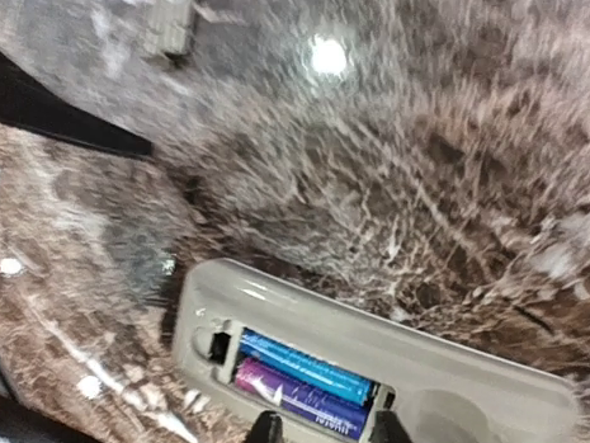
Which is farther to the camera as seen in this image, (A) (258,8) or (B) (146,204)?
(B) (146,204)

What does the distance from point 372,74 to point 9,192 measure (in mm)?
210

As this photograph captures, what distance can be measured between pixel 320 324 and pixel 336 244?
0.095ft

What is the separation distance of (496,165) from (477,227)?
0.020 meters

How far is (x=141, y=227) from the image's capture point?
6.80 inches

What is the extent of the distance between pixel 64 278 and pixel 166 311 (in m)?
0.069

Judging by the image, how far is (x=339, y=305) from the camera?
135 millimetres

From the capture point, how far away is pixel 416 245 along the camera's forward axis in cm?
13.0

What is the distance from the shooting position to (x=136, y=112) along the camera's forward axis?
174mm

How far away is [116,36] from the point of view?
0.595ft

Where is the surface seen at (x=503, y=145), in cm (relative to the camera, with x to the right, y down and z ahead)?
(6.3, -2.3, 11.9)

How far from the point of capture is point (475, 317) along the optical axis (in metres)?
0.123

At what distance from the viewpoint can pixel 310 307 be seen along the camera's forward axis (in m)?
0.125

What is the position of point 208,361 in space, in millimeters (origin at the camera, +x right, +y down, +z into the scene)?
(-28, 45, 136)

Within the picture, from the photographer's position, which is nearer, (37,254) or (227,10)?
(227,10)

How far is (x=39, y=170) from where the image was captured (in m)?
0.203

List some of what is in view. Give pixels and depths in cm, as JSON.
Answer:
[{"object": "remote", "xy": [491, 411], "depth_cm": 10.2}]
